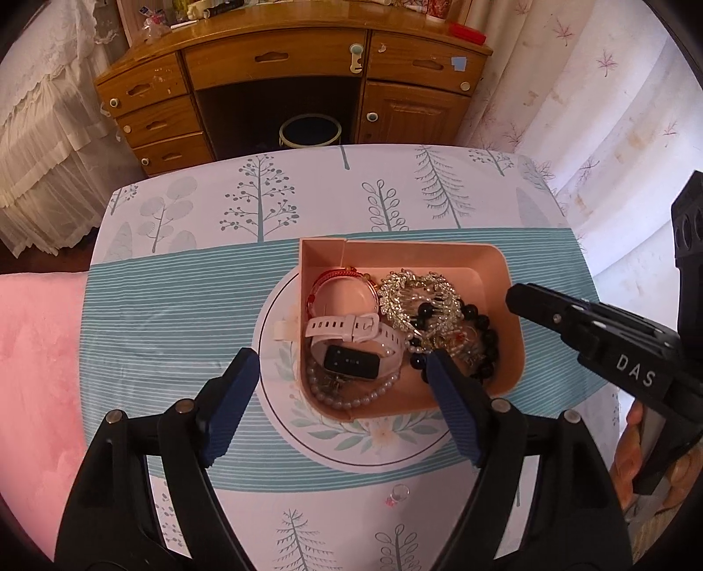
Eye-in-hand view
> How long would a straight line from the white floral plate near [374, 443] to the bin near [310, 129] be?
1.035 meters.
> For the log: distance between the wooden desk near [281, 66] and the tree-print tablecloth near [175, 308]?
0.742 meters.
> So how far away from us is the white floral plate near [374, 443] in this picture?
0.208 meters.
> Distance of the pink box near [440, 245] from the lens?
0.239 meters.
